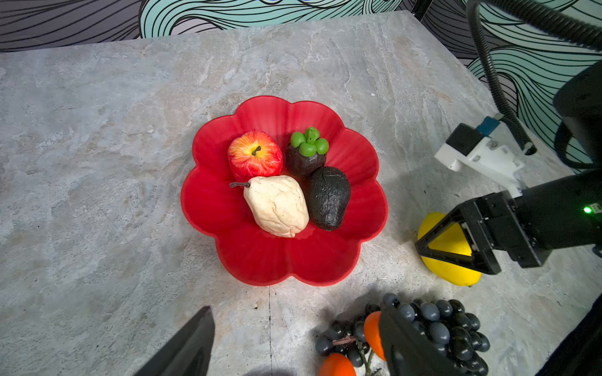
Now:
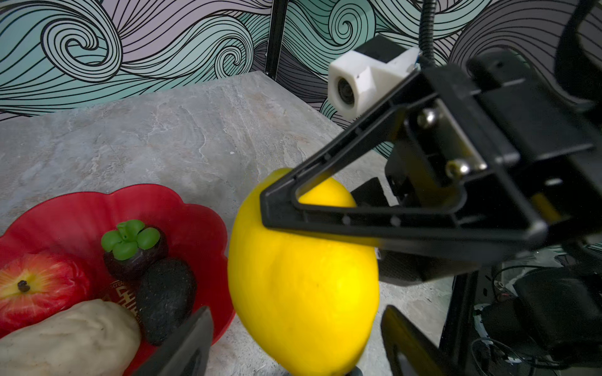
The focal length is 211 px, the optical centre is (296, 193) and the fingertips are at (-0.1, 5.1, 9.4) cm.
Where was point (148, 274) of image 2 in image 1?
[320, 173]
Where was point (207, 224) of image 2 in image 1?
[359, 151]
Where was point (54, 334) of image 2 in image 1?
[277, 188]
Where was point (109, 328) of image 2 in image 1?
[301, 199]
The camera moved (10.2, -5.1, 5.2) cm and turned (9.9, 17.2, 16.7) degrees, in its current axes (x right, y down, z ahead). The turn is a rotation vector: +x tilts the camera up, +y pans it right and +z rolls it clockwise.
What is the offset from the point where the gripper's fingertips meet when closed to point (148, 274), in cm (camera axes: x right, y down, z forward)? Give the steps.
In image 1: (320, 173)
Lens distortion: small
With the camera's turn undone = (320, 173) rotated by (-9.9, -17.2, -16.7) degrees = (255, 213)
Disparity in x = 255 - 148 = 107 px
Pixels from centre = 255 - 296 = -41 px
Depth = (focal length × move right - pixels from centre × move ahead) / disparity = (211 × 10.2 - (-41) × 5.2) / 107 = (2152.2 - (-213.2)) / 107 = 2365.4 / 107 = 22.1 cm
Right of the camera ≈ -15.5 cm
Down from the camera ≈ 7.9 cm
Offset = (right, down, depth) - fingertips = (-15.5, 7.9, 22.1) - (-0.1, 5.1, 9.4) = (-15.4, 2.8, 12.7) cm
Between the fingers? no
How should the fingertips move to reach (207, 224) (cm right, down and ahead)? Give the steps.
In image 1: (359, 151)
Lens distortion: small
With the camera's turn undone = (359, 151) rotated by (-9.9, -17.2, -16.7) degrees = (285, 182)
Disparity in x = 285 - 207 = 78 px
Pixels from centre = 285 - 296 = -11 px
Depth = (focal length × move right - pixels from centre × move ahead) / disparity = (211 × 10.2 - (-11) × 5.2) / 78 = (2152.2 - (-57.2)) / 78 = 2209.4 / 78 = 28.3 cm
Right of the camera ≈ -12.0 cm
Down from the camera ≈ 3.9 cm
Offset = (right, down, depth) - fingertips = (-12.0, 3.9, 28.3) - (-0.1, 5.1, 9.4) = (-11.9, -1.2, 18.9) cm
Between the fingers? no
